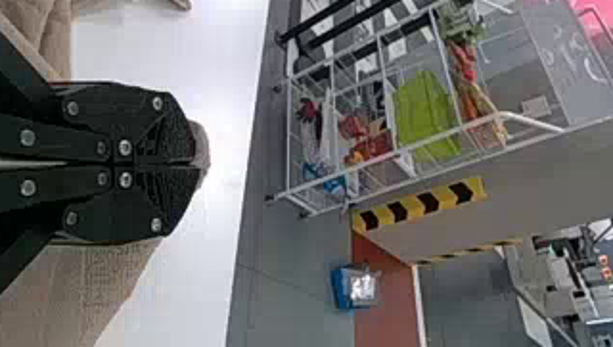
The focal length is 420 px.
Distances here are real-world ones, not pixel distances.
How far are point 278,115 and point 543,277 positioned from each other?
5689 millimetres

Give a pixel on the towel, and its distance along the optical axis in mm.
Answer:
(69,315), 331 mm

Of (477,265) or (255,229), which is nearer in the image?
(255,229)

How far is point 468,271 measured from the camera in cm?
417.1

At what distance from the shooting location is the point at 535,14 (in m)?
1.781

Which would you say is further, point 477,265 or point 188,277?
point 477,265

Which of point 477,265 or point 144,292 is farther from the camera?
point 477,265

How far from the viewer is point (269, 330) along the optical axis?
167.3 cm

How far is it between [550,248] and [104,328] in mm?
9089

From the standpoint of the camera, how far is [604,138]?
1793mm

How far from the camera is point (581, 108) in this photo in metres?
1.498

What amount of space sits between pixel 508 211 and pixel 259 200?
141.2 cm

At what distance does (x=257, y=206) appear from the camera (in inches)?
72.95

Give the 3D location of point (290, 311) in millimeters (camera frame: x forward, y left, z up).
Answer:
(1805, 66, -590)

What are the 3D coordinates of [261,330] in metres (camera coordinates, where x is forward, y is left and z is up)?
(1.639, 0.170, -0.607)

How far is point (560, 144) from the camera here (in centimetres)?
191.1

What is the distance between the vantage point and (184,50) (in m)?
0.591

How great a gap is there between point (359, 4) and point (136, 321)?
4111 mm
